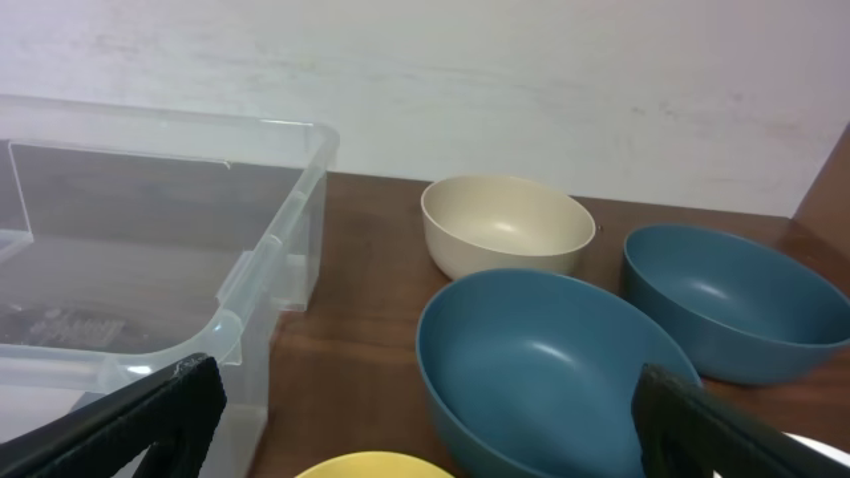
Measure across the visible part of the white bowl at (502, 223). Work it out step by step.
Real span ≈ 16.2 cm
Edge pixels: (425, 229), (592, 221)
Apparent span = √((592 − 425)² + (229 − 221)²) = 167 px
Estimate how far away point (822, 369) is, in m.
0.357
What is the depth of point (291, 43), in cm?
51.3
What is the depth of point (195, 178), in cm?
38.5
